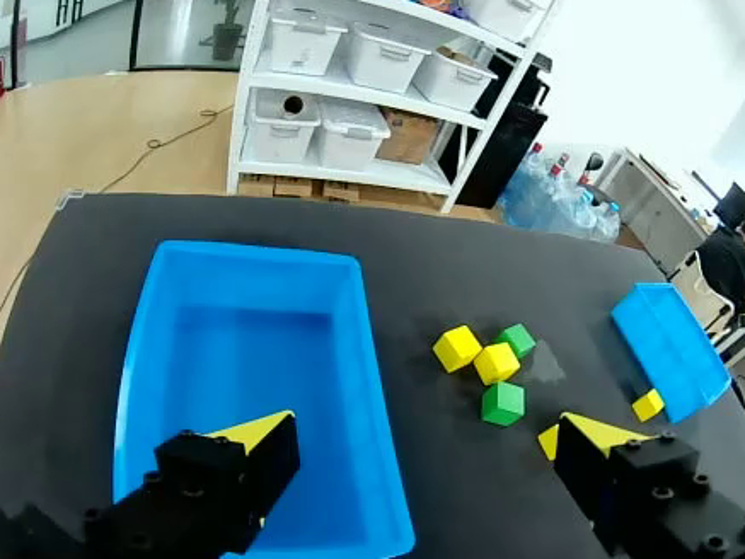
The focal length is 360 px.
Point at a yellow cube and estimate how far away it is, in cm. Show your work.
Location: (456, 348)
Edges: (440, 359), (474, 336)
Apparent span = sqrt((474 - 440)^2 + (359 - 336)^2) = 41 px
True span: about 4.0 cm
Distance = focal length * true span / apparent span = 360 * 4.0 / 41 = 35.1 cm
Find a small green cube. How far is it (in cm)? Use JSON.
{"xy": [517, 334], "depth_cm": 37.7}
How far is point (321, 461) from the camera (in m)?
0.24
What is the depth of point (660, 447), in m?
0.07
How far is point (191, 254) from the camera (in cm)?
23.5
